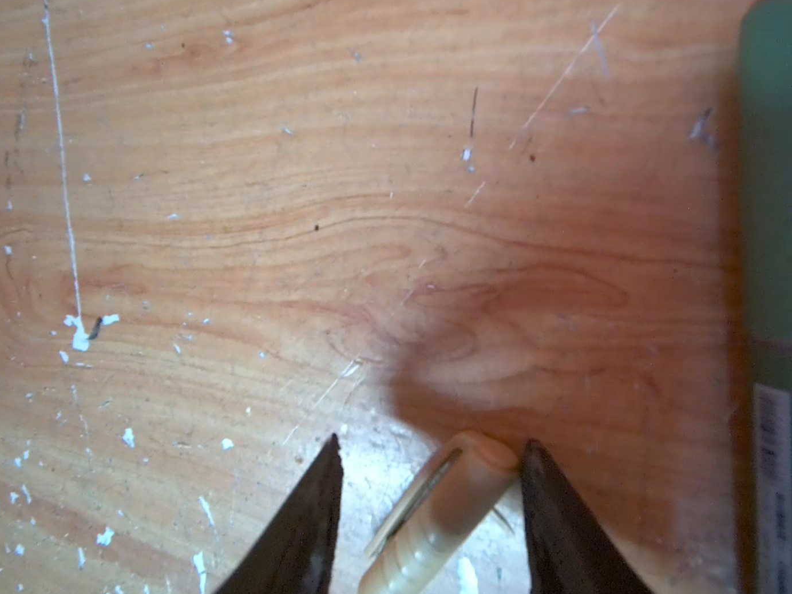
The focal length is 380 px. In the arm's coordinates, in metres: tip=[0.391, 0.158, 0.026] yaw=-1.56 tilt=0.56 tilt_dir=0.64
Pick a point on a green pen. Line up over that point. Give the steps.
Green pen: at (788, 475)
Going straight down, the gripper lands at: (444, 451)
Error right in the picture ~ 0.070 m
Error up in the picture ~ 0.012 m (measured parallel to the ground, though from here the point appears below the landing spot)
Picture right, in the arm's axes = (cos(yaw), sin(yaw)) = (cos(-1.56), sin(-1.56)) = (0.011, -1.000)
Picture up, in the arm's axes = (-sin(yaw), cos(yaw)) = (1.000, 0.011)
Move = error right * picture right + error up * picture up = 0.070 * (0.011, -1.000) + 0.012 * (1.000, 0.011) = (0.013, -0.070) m
Goal = tip + move = (0.391, 0.158) + (0.013, -0.070) = (0.404, 0.088) m
Length of the move = sqrt(0.013**2 + (-0.070)**2) = 0.071 m
Lined up before the move (within 0.02 m)? 0.071 >= 0.02, so no
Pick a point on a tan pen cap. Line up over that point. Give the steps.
Tan pen cap: at (441, 511)
Going straight down, the gripper lands at: (444, 451)
Error right in the picture ~ 0.002 m
Error up in the picture ~ -0.011 m
Picture right, in the arm's axes = (cos(yaw), sin(yaw)) = (cos(-1.56), sin(-1.56)) = (0.011, -1.000)
Picture up, in the arm's axes = (-sin(yaw), cos(yaw)) = (1.000, 0.011)
Move = error right * picture right + error up * picture up = 0.002 * (0.011, -1.000) + (-0.011) * (1.000, 0.011) = (-0.011, -0.002) m
Goal = tip + move = (0.391, 0.158) + (-0.011, -0.002) = (0.380, 0.156) m
Length of the move = sqrt((-0.011)**2 + (-0.002)**2) = 0.011 m
Lined up before the move (within 0.02 m)? 0.011 < 0.02, so yes
